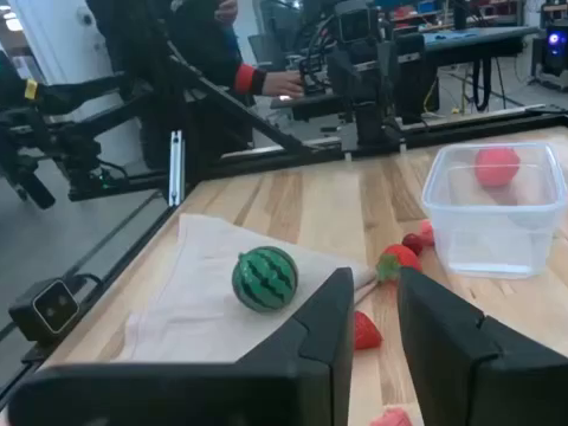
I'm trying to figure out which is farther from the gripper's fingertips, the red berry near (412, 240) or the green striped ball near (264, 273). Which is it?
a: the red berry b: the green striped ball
a
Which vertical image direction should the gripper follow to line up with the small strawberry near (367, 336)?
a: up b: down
b
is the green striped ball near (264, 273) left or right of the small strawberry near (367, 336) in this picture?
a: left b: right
a
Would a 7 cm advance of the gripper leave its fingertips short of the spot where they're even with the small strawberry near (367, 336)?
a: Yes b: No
a
